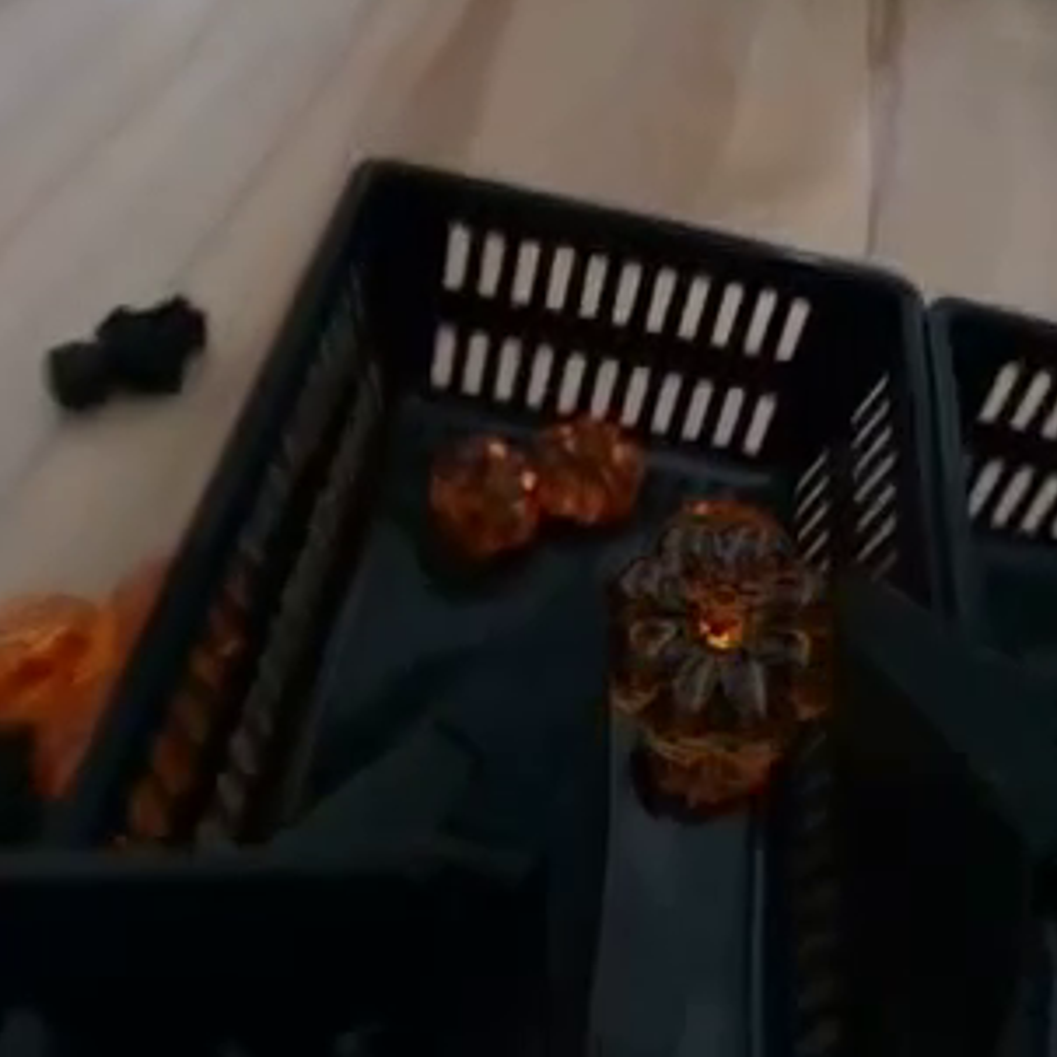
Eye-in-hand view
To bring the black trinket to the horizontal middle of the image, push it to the right.
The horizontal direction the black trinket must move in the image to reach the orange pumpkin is right.
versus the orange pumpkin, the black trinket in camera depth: farther
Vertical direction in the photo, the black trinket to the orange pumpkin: down.
